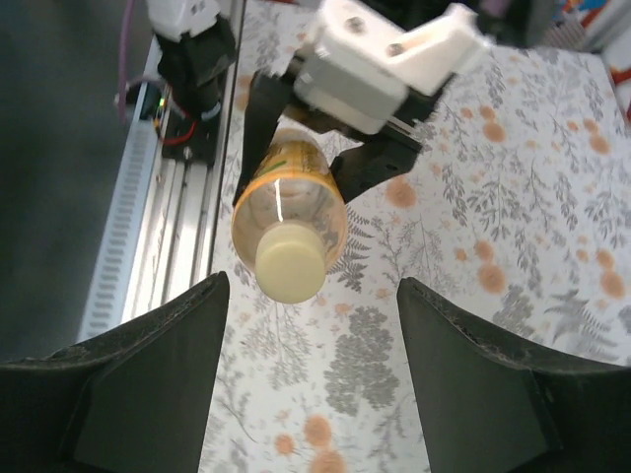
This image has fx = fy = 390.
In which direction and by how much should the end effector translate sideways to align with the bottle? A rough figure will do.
1 centimeter left.
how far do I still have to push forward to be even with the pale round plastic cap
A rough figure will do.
Around 1 centimeter to go.
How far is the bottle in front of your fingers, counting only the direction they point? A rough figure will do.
The bottle: 3 centimeters.
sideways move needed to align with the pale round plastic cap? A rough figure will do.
Roughly 1 centimeter left.
